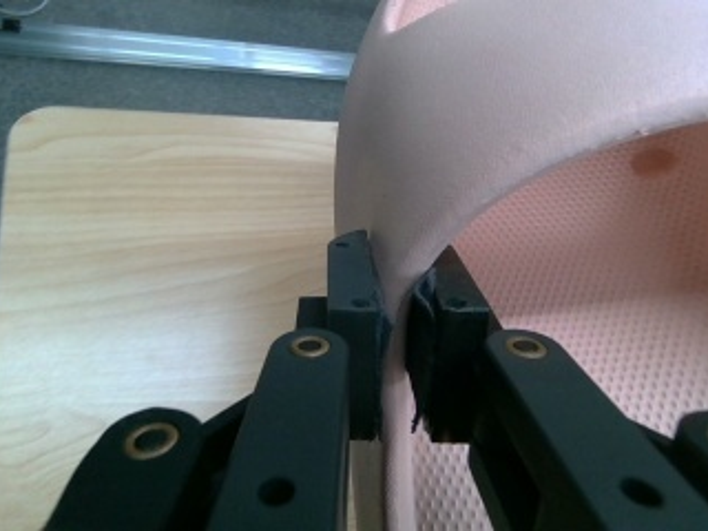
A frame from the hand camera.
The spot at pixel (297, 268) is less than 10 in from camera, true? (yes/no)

no

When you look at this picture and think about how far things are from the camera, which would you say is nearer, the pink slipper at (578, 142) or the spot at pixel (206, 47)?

The pink slipper at (578, 142), by the look of it.

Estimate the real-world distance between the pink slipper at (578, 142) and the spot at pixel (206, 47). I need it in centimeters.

That's roughly 124.5 cm.

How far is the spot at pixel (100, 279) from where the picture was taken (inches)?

Estimated at 10.5 in.

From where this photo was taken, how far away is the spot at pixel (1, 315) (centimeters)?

24.5 cm.

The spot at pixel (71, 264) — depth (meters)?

Close to 0.265 m.

